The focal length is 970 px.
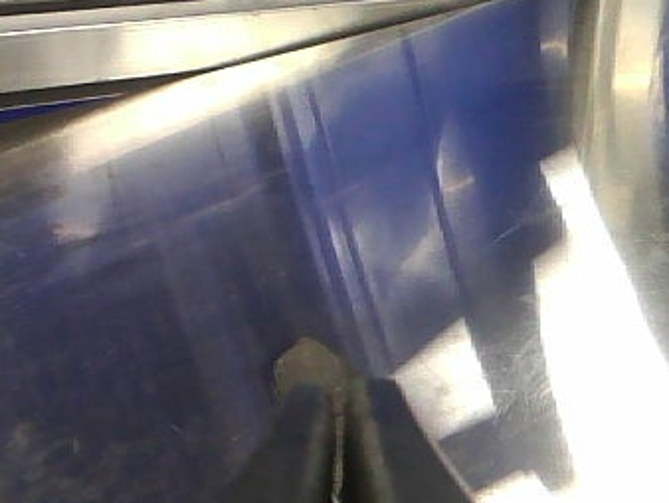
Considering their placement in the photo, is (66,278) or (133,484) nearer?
(133,484)

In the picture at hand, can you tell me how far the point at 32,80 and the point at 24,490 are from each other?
31.9cm

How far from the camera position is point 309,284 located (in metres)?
0.488

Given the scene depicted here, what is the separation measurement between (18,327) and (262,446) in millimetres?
406

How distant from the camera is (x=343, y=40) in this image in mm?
703

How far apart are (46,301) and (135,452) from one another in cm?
11.8

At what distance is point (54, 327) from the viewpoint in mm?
474

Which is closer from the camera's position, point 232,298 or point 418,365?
point 418,365

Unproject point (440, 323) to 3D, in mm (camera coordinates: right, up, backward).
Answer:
(50, -34, -459)

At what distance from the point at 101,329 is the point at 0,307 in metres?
0.057

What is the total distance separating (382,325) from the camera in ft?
1.510

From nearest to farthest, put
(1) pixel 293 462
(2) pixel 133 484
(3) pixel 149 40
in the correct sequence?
(1) pixel 293 462
(2) pixel 133 484
(3) pixel 149 40

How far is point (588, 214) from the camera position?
52.2 cm

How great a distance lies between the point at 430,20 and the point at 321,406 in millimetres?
650

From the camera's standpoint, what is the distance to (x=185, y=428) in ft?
1.366

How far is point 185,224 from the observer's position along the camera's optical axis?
536 millimetres

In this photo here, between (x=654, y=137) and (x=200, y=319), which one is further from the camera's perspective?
(x=654, y=137)

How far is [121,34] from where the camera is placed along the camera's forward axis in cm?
63.9

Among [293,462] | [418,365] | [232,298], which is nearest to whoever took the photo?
[293,462]

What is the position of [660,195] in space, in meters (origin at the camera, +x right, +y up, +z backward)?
(0.178, 0.031, -0.535)

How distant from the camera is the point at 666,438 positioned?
39.8 centimetres

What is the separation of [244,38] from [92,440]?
35.1 cm

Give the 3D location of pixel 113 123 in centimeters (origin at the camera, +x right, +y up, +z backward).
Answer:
(-14.2, 8.2, -62.6)
